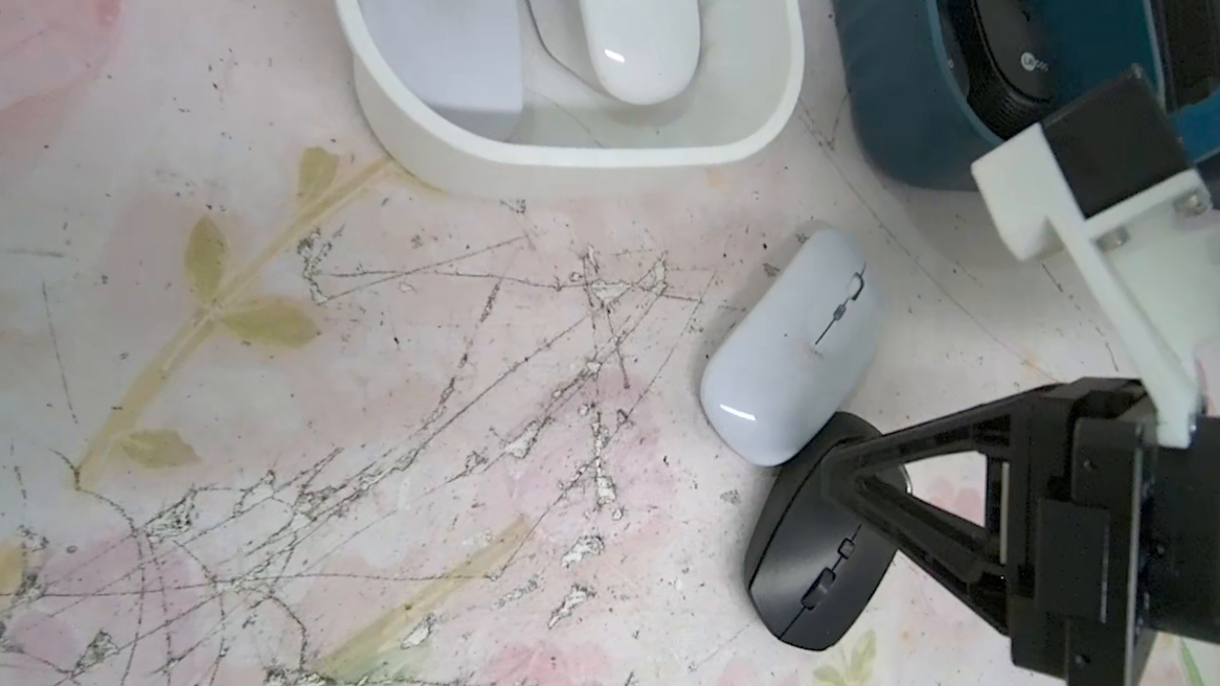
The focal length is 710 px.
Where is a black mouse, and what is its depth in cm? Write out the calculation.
Pixel: (819, 559)
Edge pixels: (764, 505), (891, 560)
Apparent span = √((891 − 764)² + (560 − 505)²) = 138 px
Real span ≈ 5.8 cm
Distance from the camera = focal length × real span / apparent span = 710 × 5.8 / 138 = 29.8 cm
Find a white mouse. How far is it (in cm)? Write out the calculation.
Pixel: (785, 372)
Edge pixels: (751, 309), (851, 393)
Apparent span = √((851 − 751)² + (393 − 309)²) = 131 px
Real span ≈ 5.7 cm
Distance from the camera = focal length × real span / apparent span = 710 × 5.7 / 131 = 30.9 cm
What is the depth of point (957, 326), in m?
0.373
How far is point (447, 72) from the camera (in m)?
0.252
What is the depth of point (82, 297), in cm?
21.6
